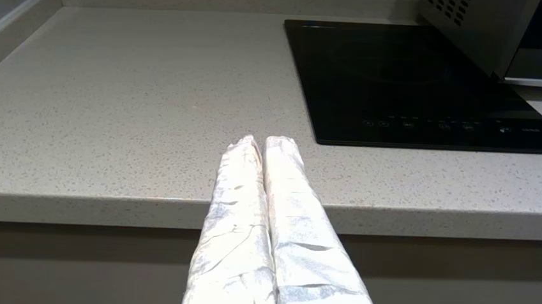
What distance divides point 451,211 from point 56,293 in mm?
448

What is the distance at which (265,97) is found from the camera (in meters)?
0.564

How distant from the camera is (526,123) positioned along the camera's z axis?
1.858ft

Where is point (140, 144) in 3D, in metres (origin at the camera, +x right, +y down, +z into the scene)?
(-0.144, -0.008, 0.442)

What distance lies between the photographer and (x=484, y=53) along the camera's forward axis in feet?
2.138

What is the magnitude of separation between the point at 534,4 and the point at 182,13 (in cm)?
56.5

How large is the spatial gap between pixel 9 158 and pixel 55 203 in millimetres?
86

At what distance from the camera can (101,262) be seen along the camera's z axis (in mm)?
434

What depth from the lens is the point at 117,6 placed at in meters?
0.816

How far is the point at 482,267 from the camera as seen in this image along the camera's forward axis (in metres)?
0.501

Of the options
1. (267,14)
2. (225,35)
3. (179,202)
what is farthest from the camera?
(267,14)

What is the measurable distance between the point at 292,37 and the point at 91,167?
18.25 inches

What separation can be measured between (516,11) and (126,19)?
0.617m

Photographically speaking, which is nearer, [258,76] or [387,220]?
[387,220]

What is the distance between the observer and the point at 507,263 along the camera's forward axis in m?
0.500

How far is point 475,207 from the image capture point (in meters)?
0.426

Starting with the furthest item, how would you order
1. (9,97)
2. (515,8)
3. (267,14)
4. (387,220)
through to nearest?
1. (267,14)
2. (515,8)
3. (9,97)
4. (387,220)

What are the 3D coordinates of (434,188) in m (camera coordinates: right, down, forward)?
(0.165, 0.038, 0.444)

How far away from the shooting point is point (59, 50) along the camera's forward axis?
24.39 inches

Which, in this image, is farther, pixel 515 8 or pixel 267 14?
pixel 267 14

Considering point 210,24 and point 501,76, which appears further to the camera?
point 210,24

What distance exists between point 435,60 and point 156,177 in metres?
0.515

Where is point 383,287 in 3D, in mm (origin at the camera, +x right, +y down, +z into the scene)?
(135, 167, 514)
